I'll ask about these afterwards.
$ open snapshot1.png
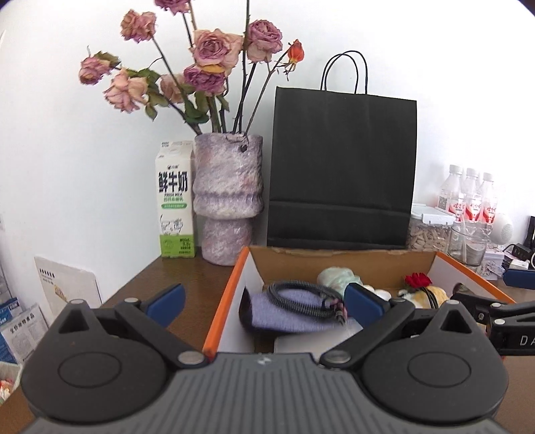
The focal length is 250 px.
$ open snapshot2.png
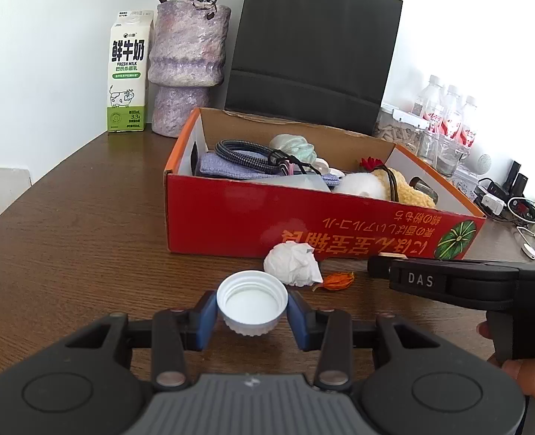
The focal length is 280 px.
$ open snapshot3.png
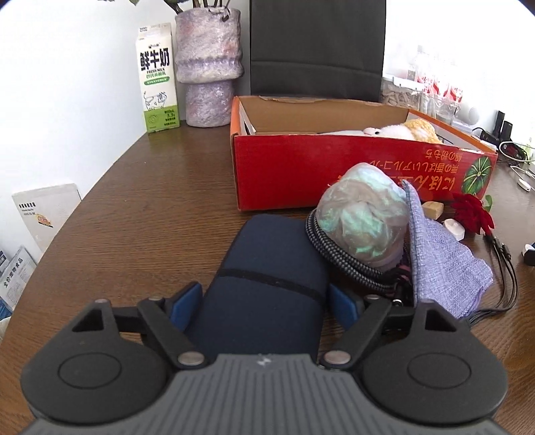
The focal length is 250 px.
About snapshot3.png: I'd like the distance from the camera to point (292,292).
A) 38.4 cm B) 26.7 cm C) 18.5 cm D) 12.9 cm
D)
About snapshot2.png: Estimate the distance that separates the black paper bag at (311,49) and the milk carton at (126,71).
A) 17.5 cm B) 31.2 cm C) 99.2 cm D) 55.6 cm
B)
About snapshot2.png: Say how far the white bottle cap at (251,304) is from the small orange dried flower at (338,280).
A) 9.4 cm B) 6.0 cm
A)
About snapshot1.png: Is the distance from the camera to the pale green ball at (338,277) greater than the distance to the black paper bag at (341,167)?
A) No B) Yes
A)
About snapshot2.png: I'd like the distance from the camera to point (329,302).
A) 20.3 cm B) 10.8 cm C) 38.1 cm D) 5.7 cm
A)
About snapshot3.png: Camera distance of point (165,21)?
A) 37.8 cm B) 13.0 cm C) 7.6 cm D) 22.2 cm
A)
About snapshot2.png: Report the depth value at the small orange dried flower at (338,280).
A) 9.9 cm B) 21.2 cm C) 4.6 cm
B)
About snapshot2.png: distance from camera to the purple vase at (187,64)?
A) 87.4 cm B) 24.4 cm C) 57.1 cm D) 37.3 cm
D)
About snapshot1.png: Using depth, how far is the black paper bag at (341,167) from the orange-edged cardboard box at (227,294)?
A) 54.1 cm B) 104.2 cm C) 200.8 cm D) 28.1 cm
D)
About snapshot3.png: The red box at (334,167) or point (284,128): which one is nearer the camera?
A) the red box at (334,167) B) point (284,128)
A)
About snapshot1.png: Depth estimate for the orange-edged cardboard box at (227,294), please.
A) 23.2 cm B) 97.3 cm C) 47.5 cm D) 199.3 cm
A)
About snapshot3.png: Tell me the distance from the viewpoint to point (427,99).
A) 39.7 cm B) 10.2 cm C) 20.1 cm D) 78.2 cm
A)
